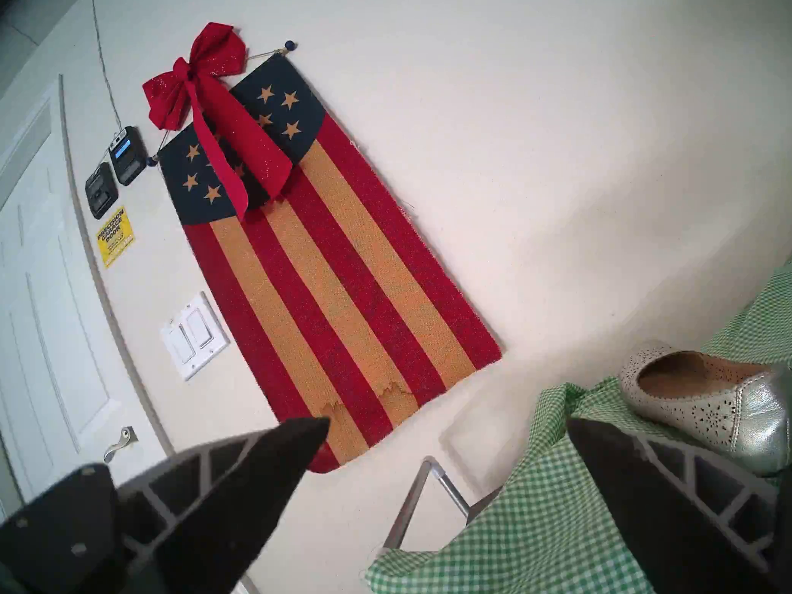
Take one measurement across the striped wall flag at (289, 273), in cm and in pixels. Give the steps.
Real size ≈ 33.3 cm
Edge pixels: (225, 319), (394, 201)
Size in pixels = √((394 − 225)² + (319 − 201)²) = 206 px
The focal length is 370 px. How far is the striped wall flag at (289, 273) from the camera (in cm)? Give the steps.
Depth = focal length × real size / size in pixels = 370 × 33.3 / 206 = 59.8 cm
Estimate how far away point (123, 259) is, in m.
0.644
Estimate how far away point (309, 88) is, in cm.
61.4
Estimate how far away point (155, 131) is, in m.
0.666
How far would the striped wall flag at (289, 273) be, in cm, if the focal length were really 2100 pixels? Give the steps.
Depth = focal length × real size / size in pixels = 2100 × 33.3 / 206 = 339.5 cm
